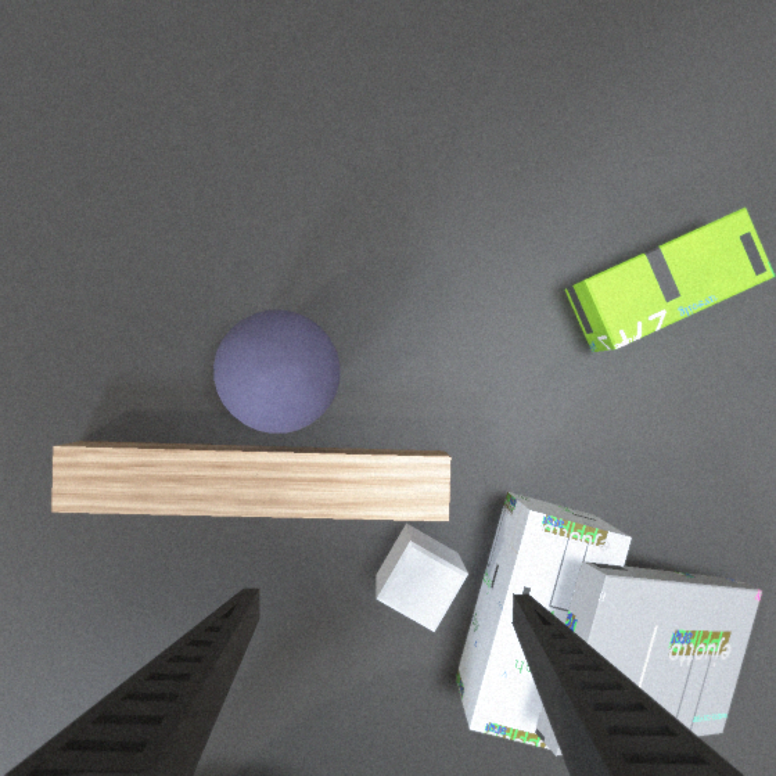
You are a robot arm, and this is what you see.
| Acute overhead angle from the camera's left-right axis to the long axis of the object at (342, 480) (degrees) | 2° |
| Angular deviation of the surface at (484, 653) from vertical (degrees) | 2° |
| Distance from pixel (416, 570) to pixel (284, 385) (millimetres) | 79 mm |
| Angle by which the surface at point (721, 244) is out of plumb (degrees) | 90° |
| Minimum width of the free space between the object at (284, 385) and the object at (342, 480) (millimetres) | 8 mm |
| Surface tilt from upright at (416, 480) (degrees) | 90° |
